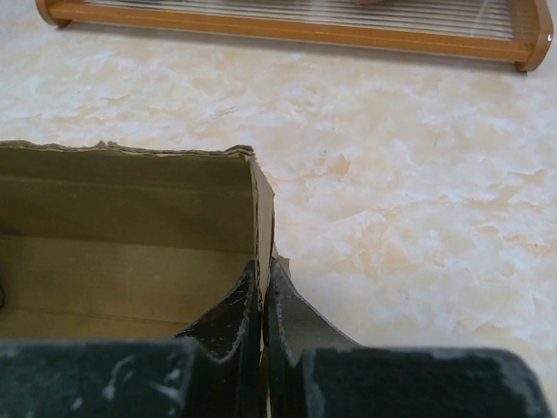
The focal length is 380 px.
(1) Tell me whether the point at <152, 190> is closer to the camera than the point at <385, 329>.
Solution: Yes
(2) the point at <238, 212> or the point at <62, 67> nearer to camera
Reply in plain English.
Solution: For the point at <238, 212> versus the point at <62, 67>, closer to the camera is the point at <238, 212>.
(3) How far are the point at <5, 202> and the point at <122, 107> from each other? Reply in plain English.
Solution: The estimated distance from the point at <122, 107> to the point at <5, 202> is 168 mm.
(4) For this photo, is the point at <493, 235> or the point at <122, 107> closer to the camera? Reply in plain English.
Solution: Of the point at <493, 235> and the point at <122, 107>, the camera is closer to the point at <493, 235>.
